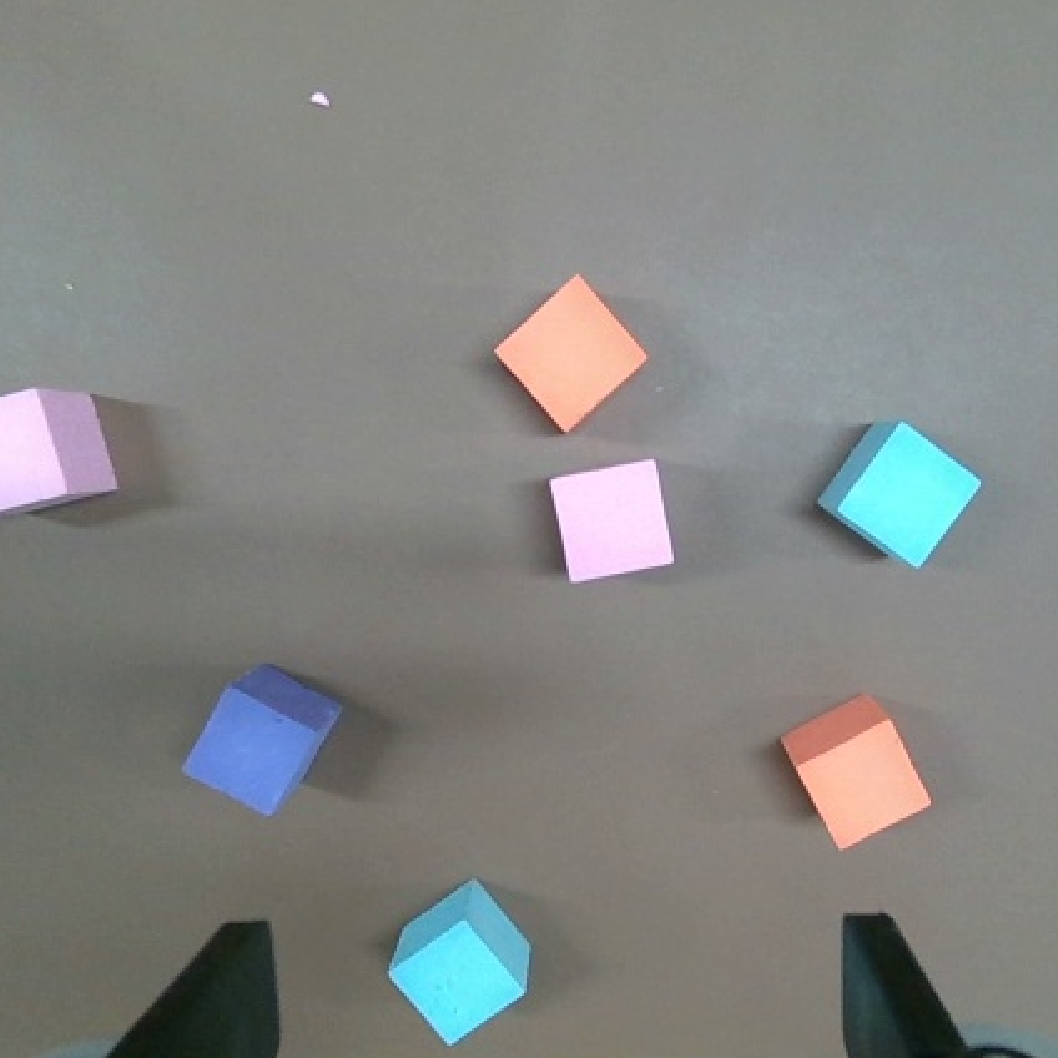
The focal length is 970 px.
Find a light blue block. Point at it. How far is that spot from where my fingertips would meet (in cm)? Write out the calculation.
Where the fingertips would meet: at (560, 929), depth ≈ 16.4 cm
Light blue block: at (460, 956), depth ≈ 57.5 cm
Ahead = object depth − fingertip depth = 57.5 − 16.4 = 41.1 cm
Right of the fingertips ≈ -8.7 cm
Down from the fingertips ≈ 16.7 cm
Straight-line distance = √(ahead² + right² + down²) = √(41.1² + (-8.7)² + 16.7²) = 45.2 cm
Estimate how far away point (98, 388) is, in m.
0.580
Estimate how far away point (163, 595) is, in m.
0.599
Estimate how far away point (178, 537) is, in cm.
59.4
